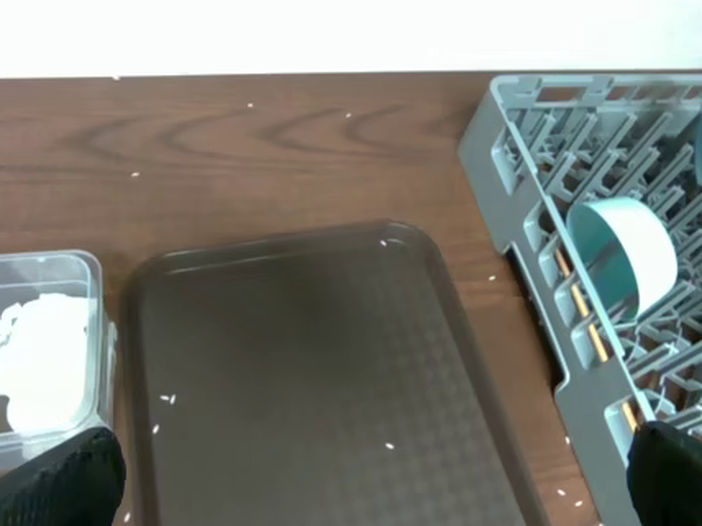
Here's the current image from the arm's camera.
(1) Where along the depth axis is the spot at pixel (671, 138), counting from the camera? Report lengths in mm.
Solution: 652mm
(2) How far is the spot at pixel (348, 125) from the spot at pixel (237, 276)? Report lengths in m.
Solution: 0.240m
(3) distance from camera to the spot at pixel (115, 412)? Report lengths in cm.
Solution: 42.3cm
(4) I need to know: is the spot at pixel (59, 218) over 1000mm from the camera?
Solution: no
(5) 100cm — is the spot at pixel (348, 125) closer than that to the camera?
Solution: yes
